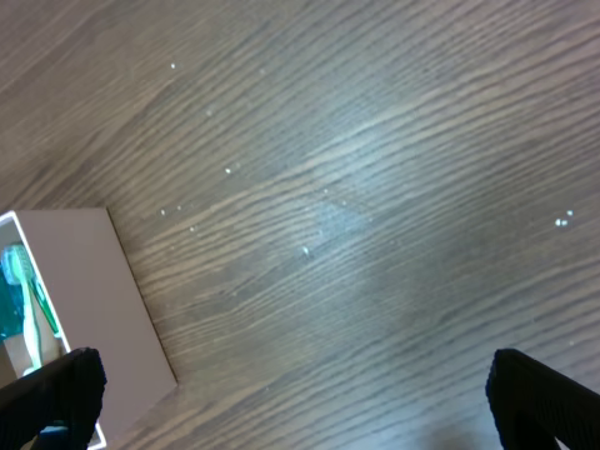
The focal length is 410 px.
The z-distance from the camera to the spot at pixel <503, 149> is 311 millimeters.
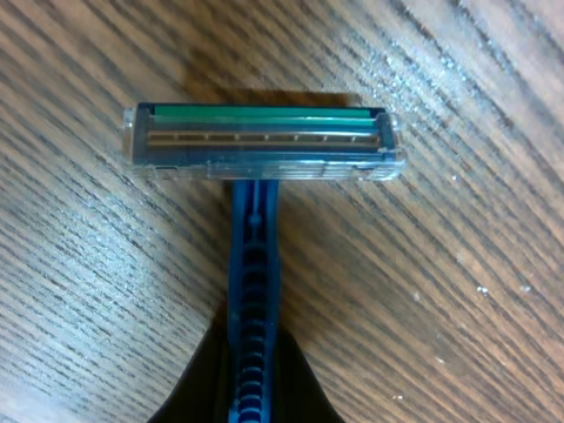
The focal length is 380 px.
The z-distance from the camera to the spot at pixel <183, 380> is 65 millimeters.
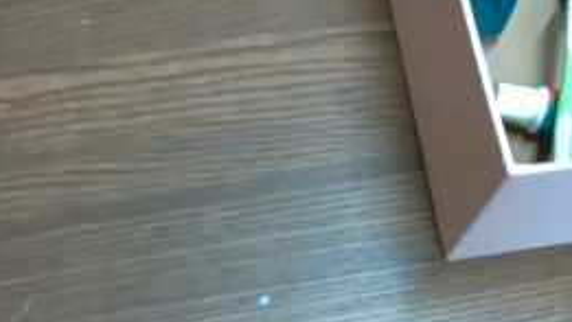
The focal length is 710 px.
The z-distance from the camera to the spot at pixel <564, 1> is 358 millimeters.
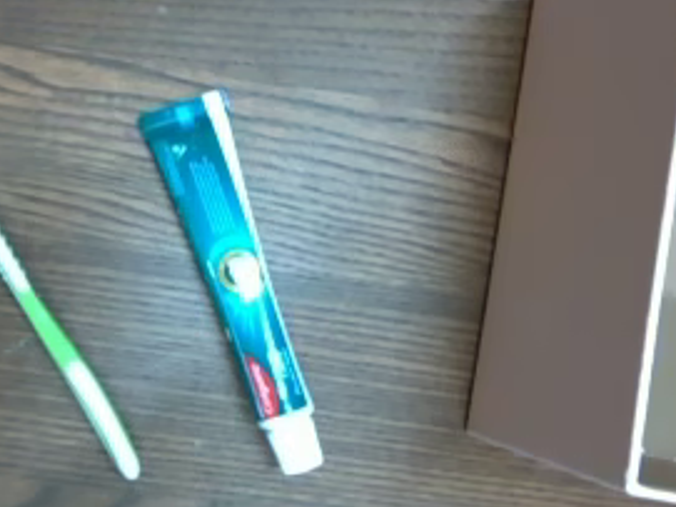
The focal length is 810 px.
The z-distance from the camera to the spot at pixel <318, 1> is 327 millimeters.
